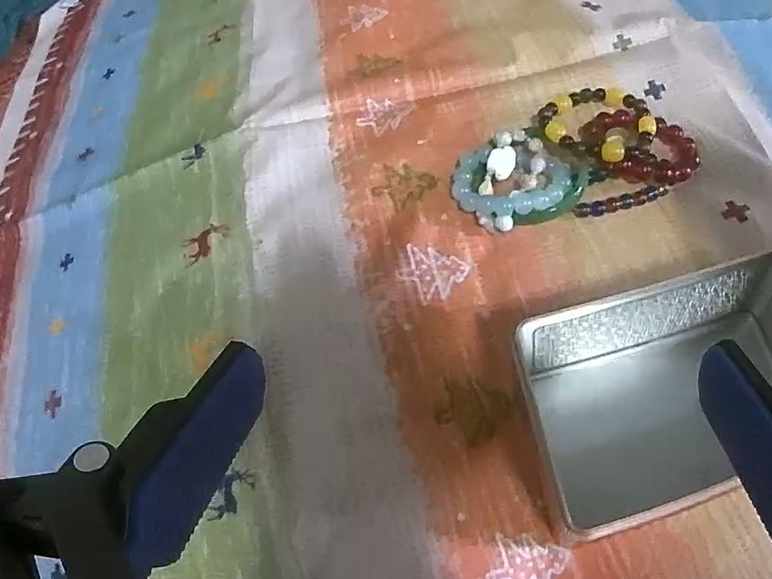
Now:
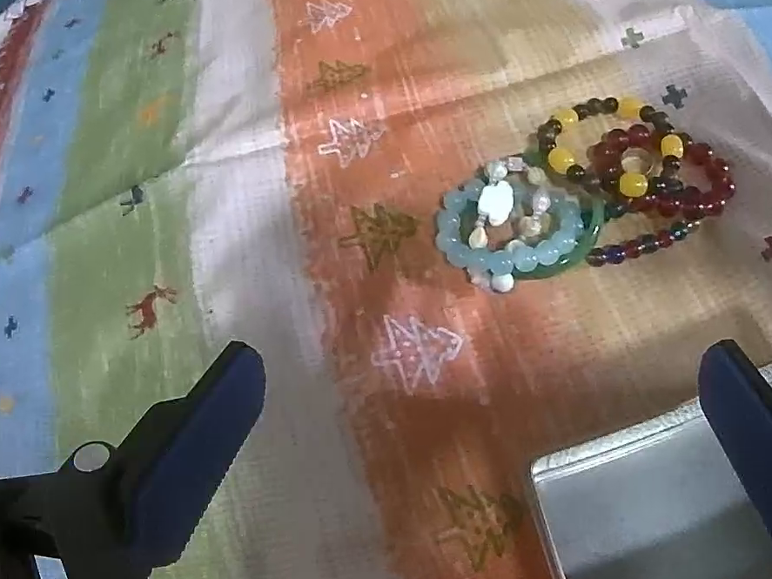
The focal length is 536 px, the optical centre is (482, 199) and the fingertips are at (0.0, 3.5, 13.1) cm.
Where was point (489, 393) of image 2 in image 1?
[489, 309]
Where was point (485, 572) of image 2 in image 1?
[478, 450]
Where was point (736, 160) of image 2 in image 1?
[704, 140]
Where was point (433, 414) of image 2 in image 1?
[443, 321]
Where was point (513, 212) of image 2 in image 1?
[515, 171]
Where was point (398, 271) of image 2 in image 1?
[420, 212]
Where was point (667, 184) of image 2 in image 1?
[641, 152]
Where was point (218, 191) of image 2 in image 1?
[270, 150]
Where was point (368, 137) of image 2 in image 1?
[399, 113]
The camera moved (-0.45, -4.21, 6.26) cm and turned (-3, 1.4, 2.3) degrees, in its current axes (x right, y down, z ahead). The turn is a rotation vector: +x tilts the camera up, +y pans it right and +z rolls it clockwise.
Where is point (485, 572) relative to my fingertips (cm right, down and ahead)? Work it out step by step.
Match in image 1: (478, 450)
Lens distortion: too large to triangulate
Depth: about 17.7 cm
Right of the camera: about 0.1 cm
Down from the camera: about 15.0 cm
From the fingertips = (right, down, depth) - fingertips = (0.1, 15.0, 17.7) - (0.0, 3.5, 13.1) = (0.1, 11.5, 4.6) cm
Between the fingers? no
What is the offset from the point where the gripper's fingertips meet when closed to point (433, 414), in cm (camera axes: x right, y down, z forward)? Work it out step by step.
Match in image 1: (443, 321)
Lens distortion: too large to triangulate
Depth: about 21.9 cm
Right of the camera: about -2.1 cm
Down from the camera: about 9.3 cm
From the fingertips = (right, down, depth) - fingertips = (-2.1, 9.3, 21.9) - (0.0, 3.5, 13.1) = (-2.1, 5.8, 8.8) cm
Between the fingers? no
